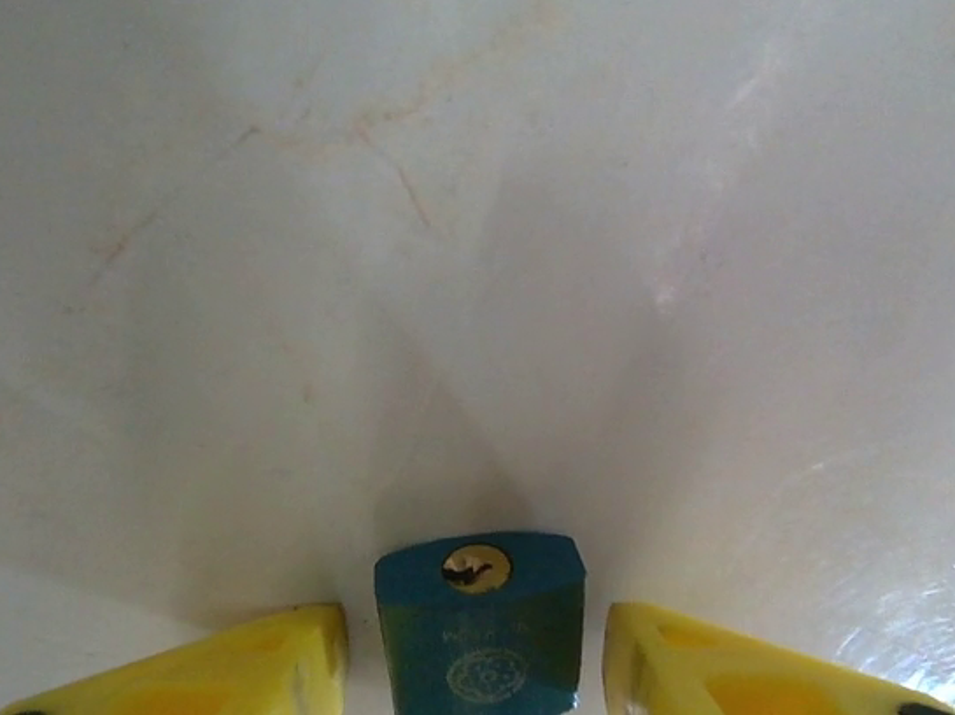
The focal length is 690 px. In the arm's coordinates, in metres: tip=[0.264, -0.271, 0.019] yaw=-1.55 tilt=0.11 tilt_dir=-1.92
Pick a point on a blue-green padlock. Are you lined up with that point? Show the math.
Blue-green padlock: at (481, 654)
Spot straight below the gripper: (469, 637)
Gap right in the picture ≈ 0.000 m
Gap up in the picture ≈ 0.009 m (measured in the arm's xy plane; from this camera angle, the point appears below the landing spot)
Picture right, in the arm's axes = (cos(yaw), sin(yaw)) = (cos(-1.55), sin(-1.55)) = (0.021, -1.000)
Picture up, in the arm's axes = (-sin(yaw), cos(yaw)) = (1.000, 0.021)
Move = gap right · picture right + gap up · picture up = 0.000 · (0.021, -1.000) + 0.009 · (1.000, 0.021) = (0.009, 0.000) m
Goal = tip + move = (0.264, -0.271) + (0.009, 0.000) = (0.273, -0.271) m
Length of the move = √(0.009² + 0.000²) = 0.009 m
Lined up (within 0.02 m)? 0.009 < 0.02, so yes
